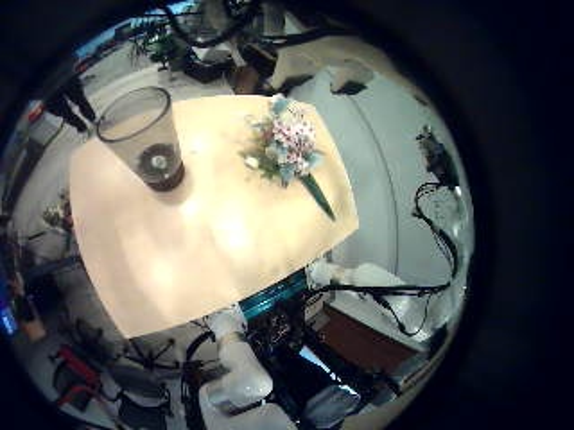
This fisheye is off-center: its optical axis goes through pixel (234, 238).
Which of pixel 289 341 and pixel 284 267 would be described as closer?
pixel 284 267

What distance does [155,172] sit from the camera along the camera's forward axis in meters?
0.23

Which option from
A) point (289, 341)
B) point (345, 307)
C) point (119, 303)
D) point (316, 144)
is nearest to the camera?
point (119, 303)

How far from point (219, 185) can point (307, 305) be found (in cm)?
69.4

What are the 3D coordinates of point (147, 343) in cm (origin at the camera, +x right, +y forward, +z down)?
(-91.3, 103.1, 112.4)

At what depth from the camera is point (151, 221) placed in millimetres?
349

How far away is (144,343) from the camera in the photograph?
40.11 inches

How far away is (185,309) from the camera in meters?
0.39

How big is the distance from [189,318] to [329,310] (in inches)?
74.31

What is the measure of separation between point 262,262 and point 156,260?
1.094ft

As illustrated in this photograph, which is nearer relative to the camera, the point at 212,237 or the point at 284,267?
the point at 212,237

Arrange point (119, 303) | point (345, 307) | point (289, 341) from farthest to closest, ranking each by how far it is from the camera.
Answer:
point (345, 307) > point (289, 341) > point (119, 303)

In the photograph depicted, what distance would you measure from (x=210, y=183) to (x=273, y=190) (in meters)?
0.21

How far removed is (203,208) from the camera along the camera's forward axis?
15.14 inches

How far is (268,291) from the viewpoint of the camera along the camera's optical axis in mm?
510

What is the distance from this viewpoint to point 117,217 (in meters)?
0.32

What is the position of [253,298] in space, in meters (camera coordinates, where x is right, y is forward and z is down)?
(0.080, 0.496, 0.236)

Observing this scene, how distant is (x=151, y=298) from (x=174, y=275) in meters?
0.11

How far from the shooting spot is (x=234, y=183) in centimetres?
40.3

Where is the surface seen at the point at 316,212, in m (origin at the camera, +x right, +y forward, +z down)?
(0.340, 0.490, -0.107)

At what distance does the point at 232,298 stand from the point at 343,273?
0.41 metres

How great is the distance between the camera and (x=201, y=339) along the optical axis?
44.2cm
